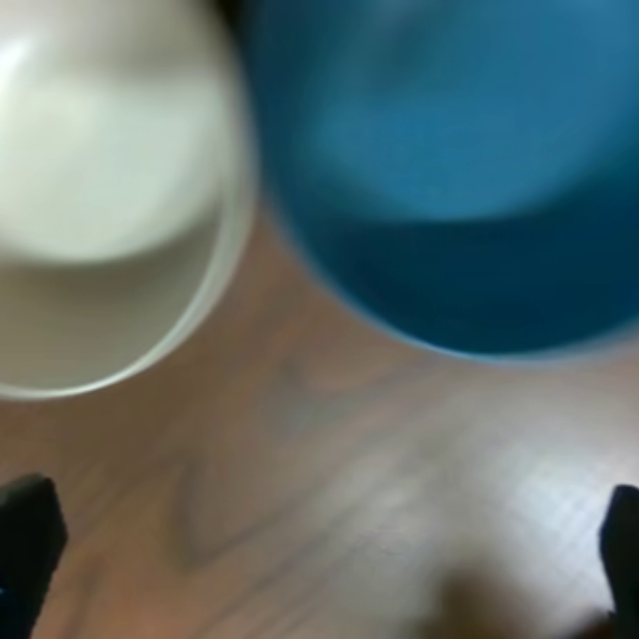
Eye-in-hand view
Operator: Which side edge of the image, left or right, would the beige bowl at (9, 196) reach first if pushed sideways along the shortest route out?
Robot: left
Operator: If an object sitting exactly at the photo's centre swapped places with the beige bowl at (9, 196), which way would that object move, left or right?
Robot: left
